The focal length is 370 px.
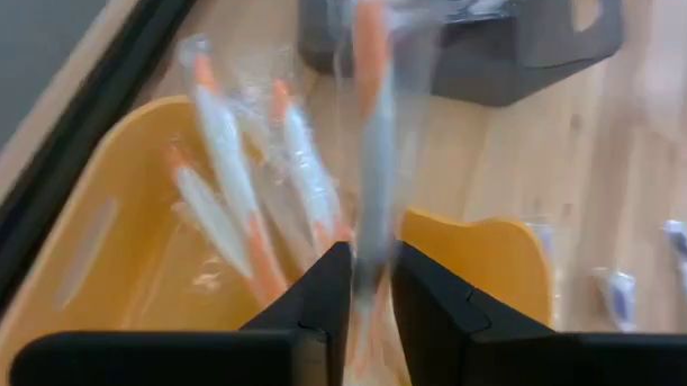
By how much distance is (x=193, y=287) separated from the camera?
20.2cm

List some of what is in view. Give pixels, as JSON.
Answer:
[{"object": "orange-handled toothbrush", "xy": [367, 156]}]

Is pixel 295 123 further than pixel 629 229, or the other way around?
pixel 629 229

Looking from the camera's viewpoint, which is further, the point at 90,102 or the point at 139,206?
the point at 90,102

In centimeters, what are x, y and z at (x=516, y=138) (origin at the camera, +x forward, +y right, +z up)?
(27.7, 13.2, 4.1)

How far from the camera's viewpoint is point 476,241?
190 millimetres

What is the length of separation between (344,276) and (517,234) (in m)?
0.12

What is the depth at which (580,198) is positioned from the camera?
0.28 meters

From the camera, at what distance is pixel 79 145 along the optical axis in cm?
19.7

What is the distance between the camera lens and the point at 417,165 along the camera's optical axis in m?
0.25

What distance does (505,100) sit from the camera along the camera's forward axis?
0.27 meters

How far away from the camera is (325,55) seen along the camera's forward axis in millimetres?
240

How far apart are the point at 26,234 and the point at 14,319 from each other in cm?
8.7

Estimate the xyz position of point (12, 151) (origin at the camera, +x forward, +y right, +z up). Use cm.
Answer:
(19.5, -18.0, 2.3)

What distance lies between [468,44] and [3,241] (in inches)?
11.46

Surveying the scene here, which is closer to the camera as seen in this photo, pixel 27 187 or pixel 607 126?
pixel 27 187

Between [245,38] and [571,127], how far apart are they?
0.26 meters

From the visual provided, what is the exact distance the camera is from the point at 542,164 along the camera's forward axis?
277 mm
